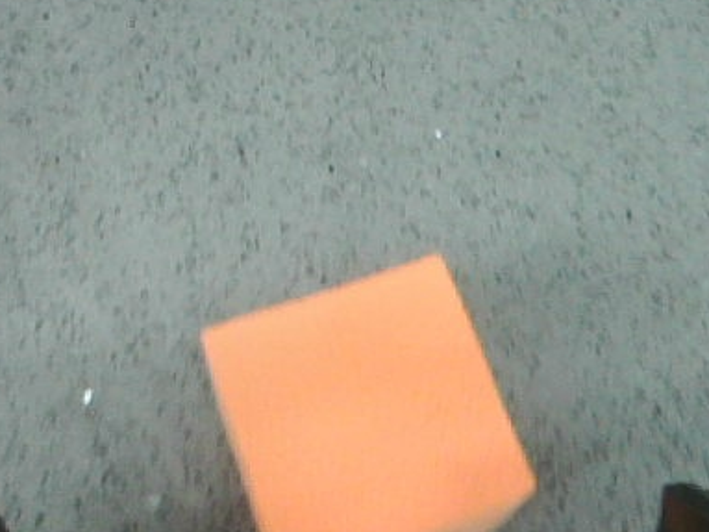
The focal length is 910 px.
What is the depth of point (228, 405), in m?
0.197
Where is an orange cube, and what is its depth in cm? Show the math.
Pixel: (374, 442)
Endpoints: (241, 472), (496, 387)
Size in pixels = √((496 − 241)² + (472 − 387)²) = 269 px
Real size ≈ 5.9 cm
Depth = focal length × real size / size in pixels = 910 × 5.9 / 269 = 20.0 cm
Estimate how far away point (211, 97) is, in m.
0.297
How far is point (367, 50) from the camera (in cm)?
30.7
